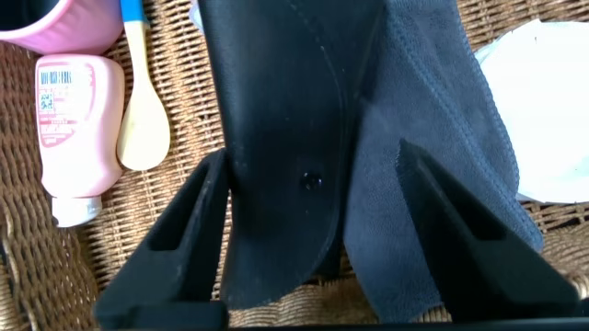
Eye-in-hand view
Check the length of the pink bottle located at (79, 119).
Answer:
approx. 10.5cm
